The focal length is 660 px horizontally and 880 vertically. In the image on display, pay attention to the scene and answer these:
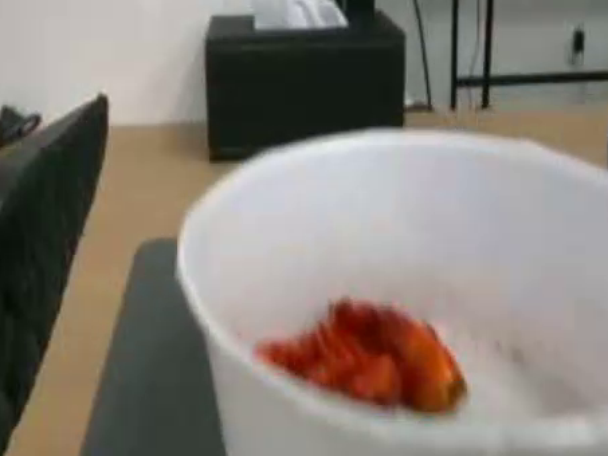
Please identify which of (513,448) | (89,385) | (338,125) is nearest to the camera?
(513,448)

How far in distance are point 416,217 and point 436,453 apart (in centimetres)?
19.7

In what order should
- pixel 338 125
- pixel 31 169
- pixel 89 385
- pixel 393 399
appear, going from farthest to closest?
pixel 338 125
pixel 89 385
pixel 393 399
pixel 31 169

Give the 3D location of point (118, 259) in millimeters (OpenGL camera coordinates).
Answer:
(-140, -17, -498)

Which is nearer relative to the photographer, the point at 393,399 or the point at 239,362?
the point at 239,362

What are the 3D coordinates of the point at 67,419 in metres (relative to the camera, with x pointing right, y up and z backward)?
(-0.127, -0.076, -0.359)

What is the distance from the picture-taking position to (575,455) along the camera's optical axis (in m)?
0.21

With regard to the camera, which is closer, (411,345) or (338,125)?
(411,345)

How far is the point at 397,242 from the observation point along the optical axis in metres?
0.39

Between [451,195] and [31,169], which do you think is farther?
[451,195]

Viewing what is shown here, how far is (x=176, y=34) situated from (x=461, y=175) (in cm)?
44.6

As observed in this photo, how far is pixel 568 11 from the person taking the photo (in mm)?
2988

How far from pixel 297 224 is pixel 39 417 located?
0.16m

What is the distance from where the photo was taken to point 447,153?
383 millimetres

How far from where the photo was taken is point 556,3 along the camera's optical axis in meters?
2.97

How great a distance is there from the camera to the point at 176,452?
0.34m

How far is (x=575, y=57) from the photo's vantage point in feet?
10.02

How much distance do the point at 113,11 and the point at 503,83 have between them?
263.9 centimetres

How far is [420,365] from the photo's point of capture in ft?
1.07

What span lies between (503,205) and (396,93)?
0.30 m

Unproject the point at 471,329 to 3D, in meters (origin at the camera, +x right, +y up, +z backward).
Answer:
(0.096, -0.042, -0.378)

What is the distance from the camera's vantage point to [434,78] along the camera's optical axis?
3.03 metres
